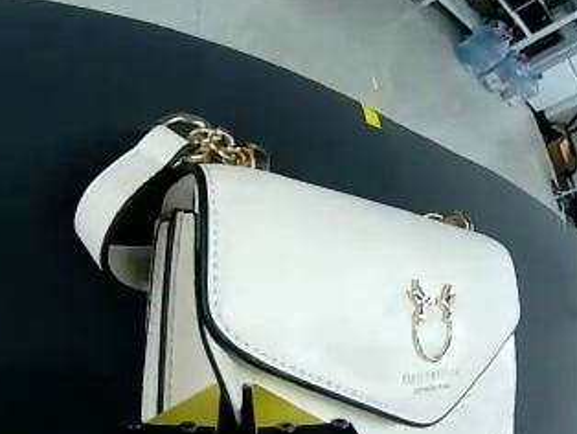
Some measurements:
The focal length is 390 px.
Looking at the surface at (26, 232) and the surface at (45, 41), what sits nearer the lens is the surface at (26, 232).
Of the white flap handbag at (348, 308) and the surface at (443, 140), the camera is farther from the surface at (443, 140).
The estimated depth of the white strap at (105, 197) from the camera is 11.0 centimeters.
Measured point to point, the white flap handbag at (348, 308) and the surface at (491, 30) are 331.6 centimeters apart.
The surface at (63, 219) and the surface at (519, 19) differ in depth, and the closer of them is the surface at (63, 219).
